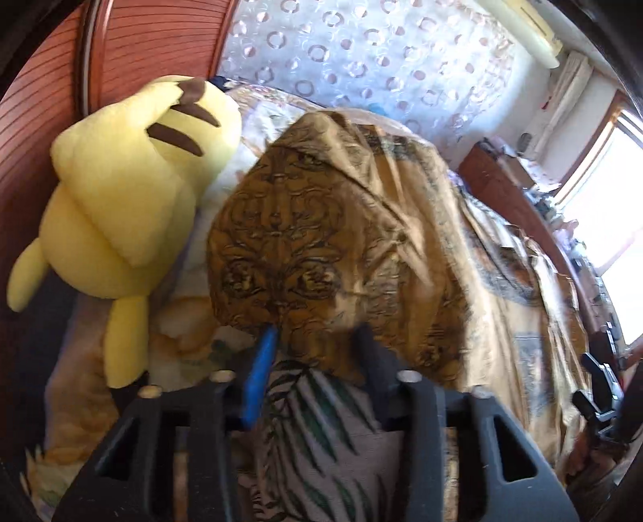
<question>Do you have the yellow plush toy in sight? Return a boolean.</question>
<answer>True</answer>
